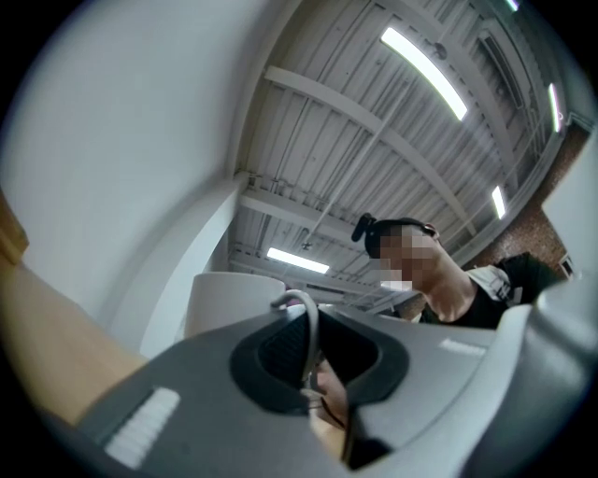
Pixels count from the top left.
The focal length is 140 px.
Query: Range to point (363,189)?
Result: It's roughly 194 centimeters from the lens.
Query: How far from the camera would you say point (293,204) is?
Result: Around 209 centimeters.
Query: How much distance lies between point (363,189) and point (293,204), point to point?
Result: approx 107 centimeters
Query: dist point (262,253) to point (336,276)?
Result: approx 204 centimeters
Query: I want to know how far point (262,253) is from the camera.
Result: 308 centimeters, roughly.
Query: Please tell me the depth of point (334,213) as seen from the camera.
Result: Around 228 centimeters.
